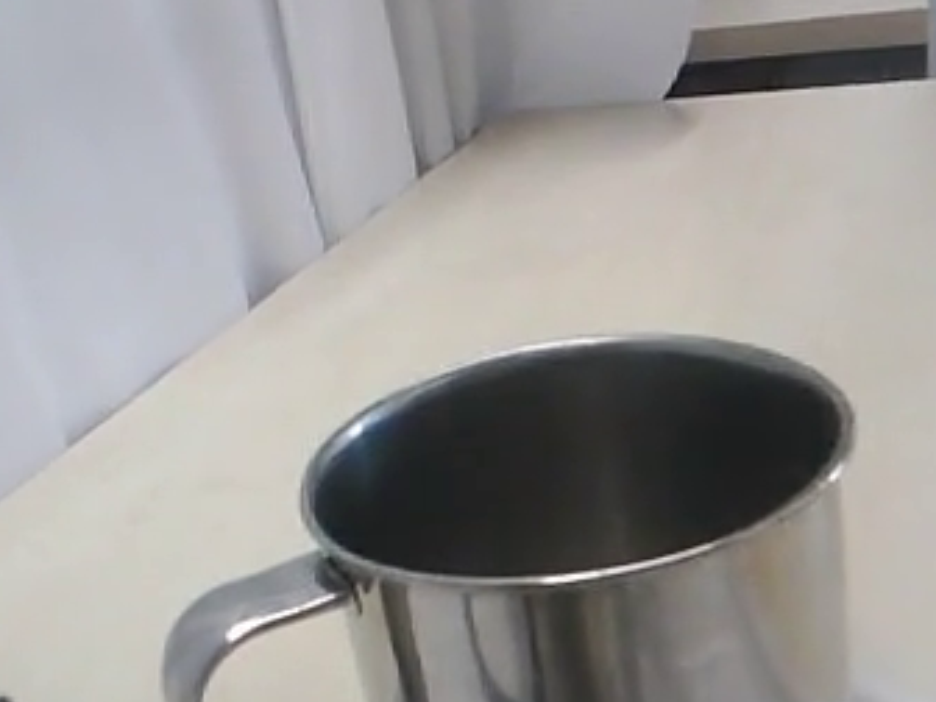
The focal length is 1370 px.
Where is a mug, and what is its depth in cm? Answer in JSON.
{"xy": [578, 541], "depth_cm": 24.9}
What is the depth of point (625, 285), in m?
0.517
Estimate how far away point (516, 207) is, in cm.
63.2
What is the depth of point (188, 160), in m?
0.521
